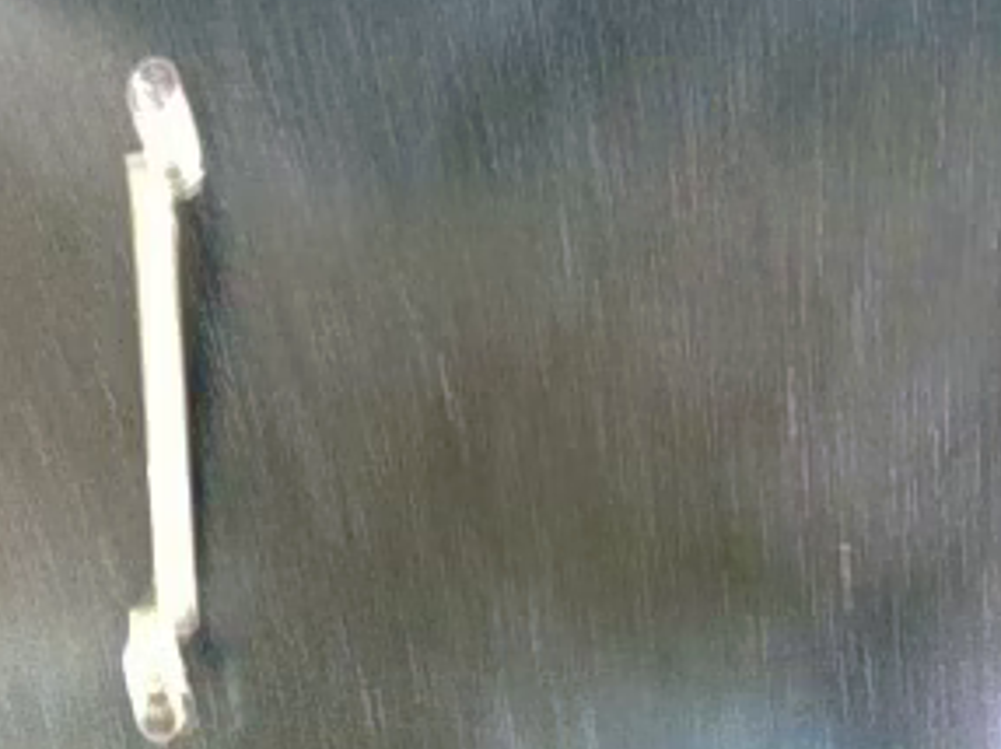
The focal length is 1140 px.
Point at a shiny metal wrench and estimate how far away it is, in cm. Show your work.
Position in the image: (169, 162)
Endpoints: (160, 740), (165, 61)
Size in pixels = sqrt((165 - 160)**2 + (740 - 61)**2) = 679 px
Physical size ~ 22.3 cm
Depth = focal length * physical size / size in pixels = 1140 * 22.3 / 679 = 37.4 cm
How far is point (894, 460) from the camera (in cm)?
26.5
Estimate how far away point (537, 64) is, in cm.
32.2
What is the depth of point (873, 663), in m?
0.259
